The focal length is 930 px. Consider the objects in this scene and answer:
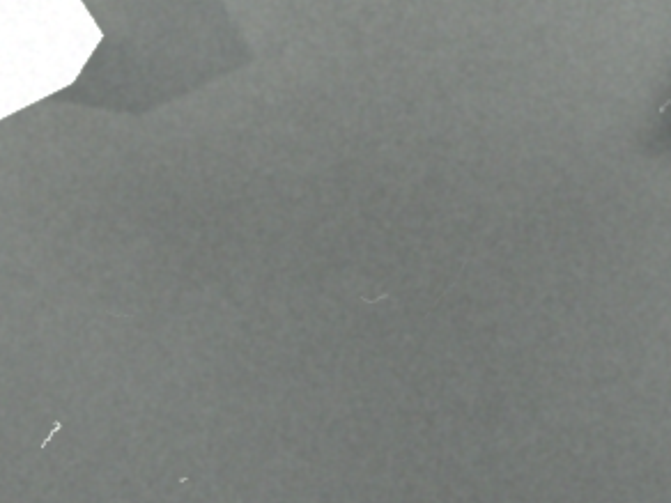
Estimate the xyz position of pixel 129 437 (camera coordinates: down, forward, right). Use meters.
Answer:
(0.055, 0.278, -0.061)

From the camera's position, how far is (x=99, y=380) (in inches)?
10.49

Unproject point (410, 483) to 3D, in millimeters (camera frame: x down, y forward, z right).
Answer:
(72, 289, 23)

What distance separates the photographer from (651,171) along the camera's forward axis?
9.28 inches

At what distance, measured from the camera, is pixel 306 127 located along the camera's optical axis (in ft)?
0.75

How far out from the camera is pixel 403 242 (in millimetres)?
245

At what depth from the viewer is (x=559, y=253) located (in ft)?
0.81

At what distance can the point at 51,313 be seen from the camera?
10.02 inches

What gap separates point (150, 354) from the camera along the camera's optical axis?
262mm

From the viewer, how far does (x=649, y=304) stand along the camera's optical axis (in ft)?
0.84

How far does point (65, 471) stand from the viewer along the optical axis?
284 mm
